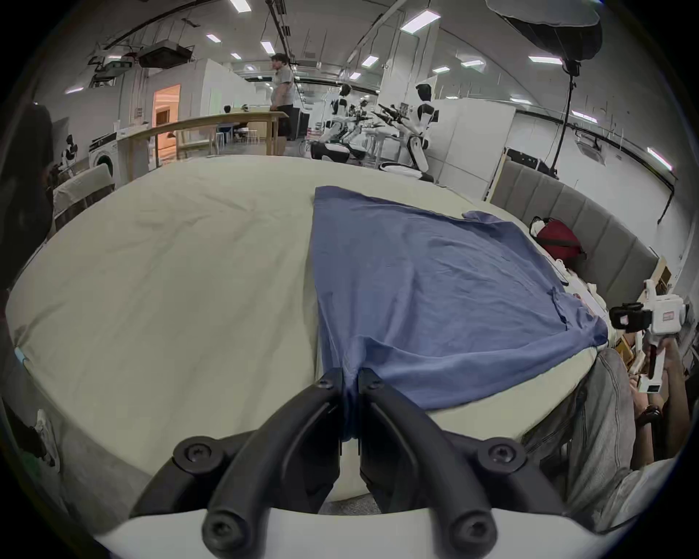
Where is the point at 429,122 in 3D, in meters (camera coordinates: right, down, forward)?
(0.933, -1.858, 1.865)

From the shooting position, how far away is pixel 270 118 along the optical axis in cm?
127.1

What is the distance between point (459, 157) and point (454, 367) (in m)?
3.489

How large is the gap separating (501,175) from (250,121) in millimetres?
1942

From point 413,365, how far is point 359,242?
7.62 inches

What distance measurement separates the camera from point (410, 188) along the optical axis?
733mm

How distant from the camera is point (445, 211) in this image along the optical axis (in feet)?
1.880

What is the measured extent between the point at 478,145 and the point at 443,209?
2.785 meters

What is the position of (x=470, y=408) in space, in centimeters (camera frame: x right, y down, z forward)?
(9.5, 10.1, 12.4)

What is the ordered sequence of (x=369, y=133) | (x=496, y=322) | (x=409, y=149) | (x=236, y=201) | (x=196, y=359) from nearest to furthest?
(x=196, y=359) < (x=496, y=322) < (x=236, y=201) < (x=409, y=149) < (x=369, y=133)

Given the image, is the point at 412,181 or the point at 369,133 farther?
the point at 369,133

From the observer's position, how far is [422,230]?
1.234 feet

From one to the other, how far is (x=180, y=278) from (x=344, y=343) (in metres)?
0.187

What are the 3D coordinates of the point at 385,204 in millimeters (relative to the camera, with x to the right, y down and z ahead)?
(80, -171, 445)

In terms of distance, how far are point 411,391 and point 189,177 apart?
78.9 centimetres

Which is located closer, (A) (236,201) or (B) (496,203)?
(A) (236,201)

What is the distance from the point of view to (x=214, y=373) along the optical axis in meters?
0.118

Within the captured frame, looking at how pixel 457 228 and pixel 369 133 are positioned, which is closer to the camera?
pixel 457 228

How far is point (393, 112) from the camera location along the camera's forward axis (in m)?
1.768

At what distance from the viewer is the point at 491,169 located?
2.100 metres

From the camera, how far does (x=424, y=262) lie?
278 mm

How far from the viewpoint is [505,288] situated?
0.878 feet

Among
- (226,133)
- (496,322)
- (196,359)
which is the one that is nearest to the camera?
(196,359)
